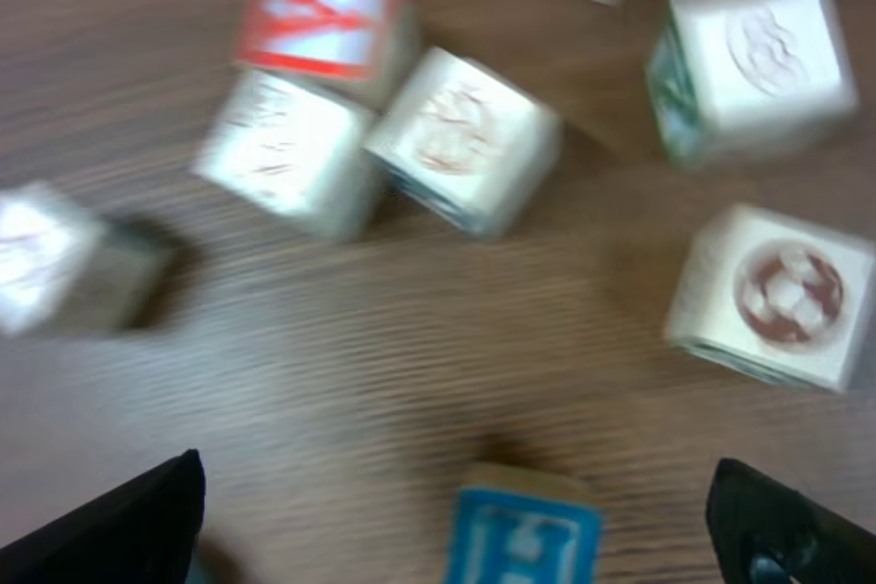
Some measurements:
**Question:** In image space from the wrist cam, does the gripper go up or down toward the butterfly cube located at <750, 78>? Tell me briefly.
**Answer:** Up from the camera's view.

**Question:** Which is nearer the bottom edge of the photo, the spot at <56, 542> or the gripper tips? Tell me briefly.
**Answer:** The spot at <56, 542> is nearer the bottom of the photo than the gripper tips.

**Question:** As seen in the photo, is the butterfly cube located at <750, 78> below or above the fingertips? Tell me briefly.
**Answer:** In the photo, the butterfly cube located at <750, 78> is above the fingertips.

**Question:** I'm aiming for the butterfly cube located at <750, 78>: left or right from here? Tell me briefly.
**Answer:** Hmm, right.

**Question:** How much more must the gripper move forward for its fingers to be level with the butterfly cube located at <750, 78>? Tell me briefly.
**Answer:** About 5.2 centimetres.

